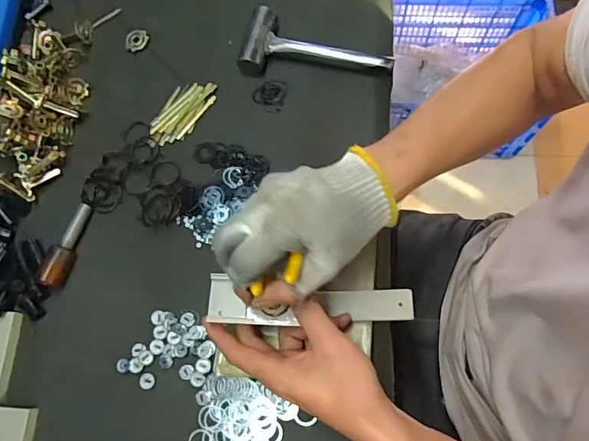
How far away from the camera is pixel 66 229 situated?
49.5 centimetres

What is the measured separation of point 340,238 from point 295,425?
20.3 centimetres

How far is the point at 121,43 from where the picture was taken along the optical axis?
1.911ft

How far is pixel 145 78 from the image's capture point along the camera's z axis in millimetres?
573

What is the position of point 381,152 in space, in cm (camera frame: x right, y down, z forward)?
(7.2, -5.5, 36.5)

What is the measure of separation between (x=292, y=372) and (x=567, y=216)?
0.302 m

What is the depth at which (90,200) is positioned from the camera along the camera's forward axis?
512 mm

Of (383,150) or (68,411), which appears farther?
(68,411)

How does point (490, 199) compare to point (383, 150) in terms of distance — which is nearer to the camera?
point (383, 150)

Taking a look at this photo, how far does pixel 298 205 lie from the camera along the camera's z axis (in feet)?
1.051

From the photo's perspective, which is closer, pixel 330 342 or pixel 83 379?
pixel 330 342

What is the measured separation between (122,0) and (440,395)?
0.644 m

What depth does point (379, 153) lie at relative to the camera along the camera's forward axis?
1.193 feet

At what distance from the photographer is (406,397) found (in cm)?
52.3

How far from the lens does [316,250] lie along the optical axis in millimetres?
330

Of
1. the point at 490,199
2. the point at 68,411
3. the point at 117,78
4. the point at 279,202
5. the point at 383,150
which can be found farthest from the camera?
the point at 490,199

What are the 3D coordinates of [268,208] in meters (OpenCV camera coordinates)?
(-0.018, -0.007, 0.321)

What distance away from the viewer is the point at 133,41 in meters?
0.578

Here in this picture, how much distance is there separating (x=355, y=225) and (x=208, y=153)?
0.247m

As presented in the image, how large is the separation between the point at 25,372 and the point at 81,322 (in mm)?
74

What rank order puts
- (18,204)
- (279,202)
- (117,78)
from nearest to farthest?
(279,202) < (18,204) < (117,78)

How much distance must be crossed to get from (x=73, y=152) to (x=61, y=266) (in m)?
0.146

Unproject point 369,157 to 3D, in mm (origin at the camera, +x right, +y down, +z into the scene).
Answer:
(62, -50, 361)
